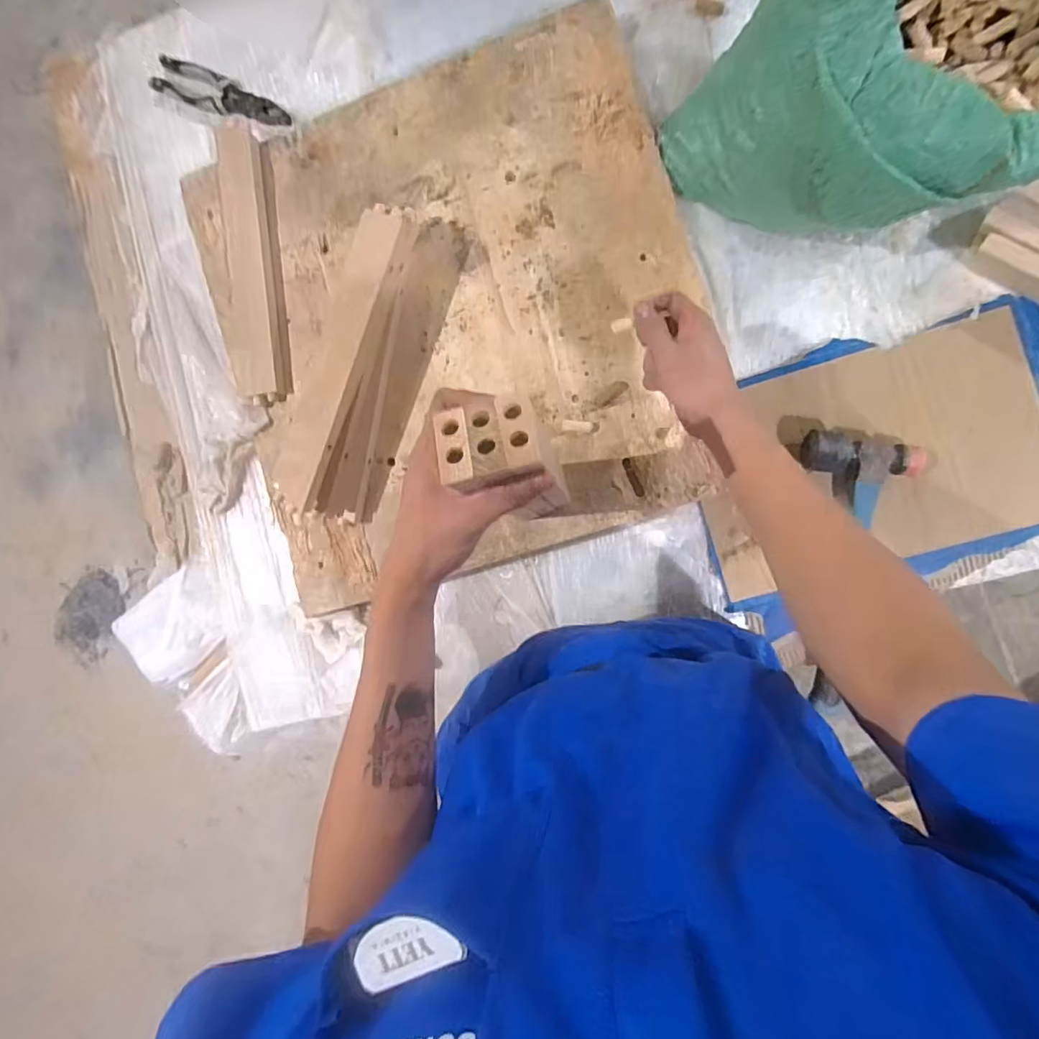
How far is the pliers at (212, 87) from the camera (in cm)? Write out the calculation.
Edge pixels: (161, 67), (293, 123)
Real size across the view ~ 19.4 cm
Size in the image = sqrt((293 - 161)**2 + (123 - 67)**2) = 143 px
Focal length ~ 550 px
Depth = focal length * real size / size in the image = 550 * 19.4 / 143 = 74.6 cm
